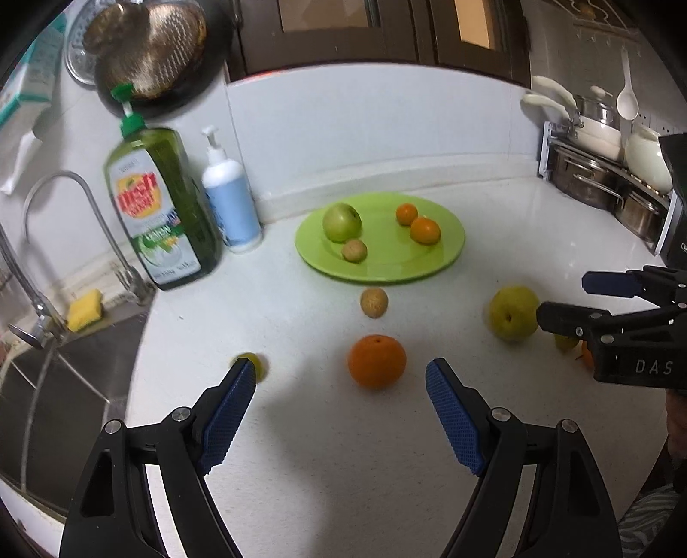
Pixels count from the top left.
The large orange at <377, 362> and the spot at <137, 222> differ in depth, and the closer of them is the large orange at <377, 362>.
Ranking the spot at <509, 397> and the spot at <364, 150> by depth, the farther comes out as the spot at <364, 150>.
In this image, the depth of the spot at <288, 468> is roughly 5.9 in.
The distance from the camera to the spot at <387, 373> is 6.8 in.
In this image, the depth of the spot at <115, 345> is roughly 11.1 in.
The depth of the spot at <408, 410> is 6.8 in.
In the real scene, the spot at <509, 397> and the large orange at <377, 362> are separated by 4.4 in, point to point.
